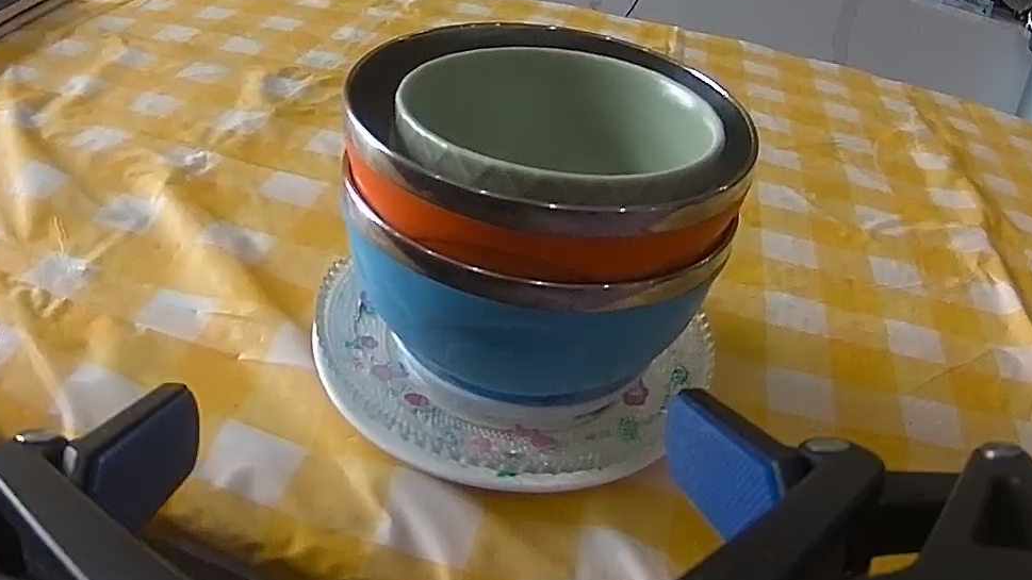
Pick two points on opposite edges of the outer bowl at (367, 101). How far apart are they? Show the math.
Real span ~ 12.0 cm
Edges: (342, 117), (757, 144)
Span in pixels = sqrt((757 - 342)**2 + (144 - 117)**2) = 416 px
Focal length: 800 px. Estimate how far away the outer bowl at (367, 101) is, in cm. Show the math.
Depth = focal length * real span / span in pixels = 800 * 12.0 / 416 = 23.1 cm
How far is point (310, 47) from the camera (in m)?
0.570
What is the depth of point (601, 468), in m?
0.241
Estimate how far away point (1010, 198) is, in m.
0.465
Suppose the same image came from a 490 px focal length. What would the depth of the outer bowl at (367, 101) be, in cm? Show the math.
Depth = focal length * real span / span in pixels = 490 * 12.0 / 416 = 14.1 cm
